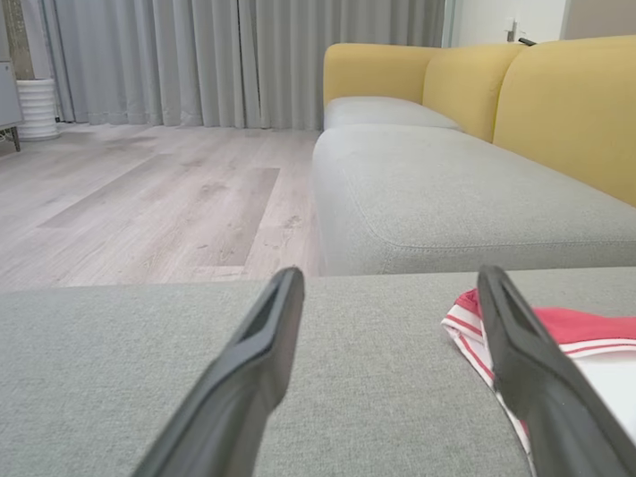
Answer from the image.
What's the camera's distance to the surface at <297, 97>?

The distance from the camera to the surface at <297, 97> comes out to 11.7 ft.

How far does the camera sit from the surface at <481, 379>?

The surface at <481, 379> is at a depth of 0.9 ft.

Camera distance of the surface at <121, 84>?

The distance from the camera to the surface at <121, 84> is 11.6 ft.

